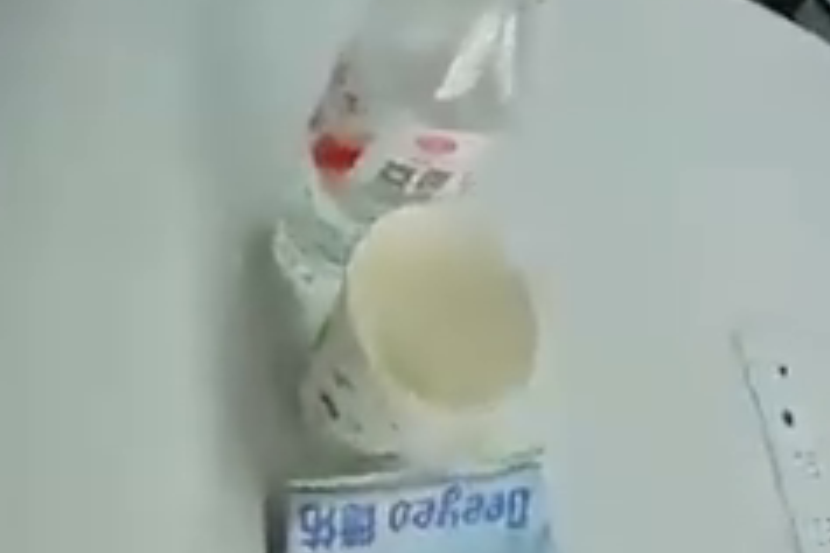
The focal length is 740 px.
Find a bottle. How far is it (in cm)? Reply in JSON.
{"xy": [422, 89], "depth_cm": 20.9}
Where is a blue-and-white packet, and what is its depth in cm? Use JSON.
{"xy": [485, 519], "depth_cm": 26.3}
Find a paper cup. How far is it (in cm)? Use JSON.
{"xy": [422, 362], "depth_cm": 21.3}
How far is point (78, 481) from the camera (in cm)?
23.9
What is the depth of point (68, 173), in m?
0.300
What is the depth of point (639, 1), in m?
0.579
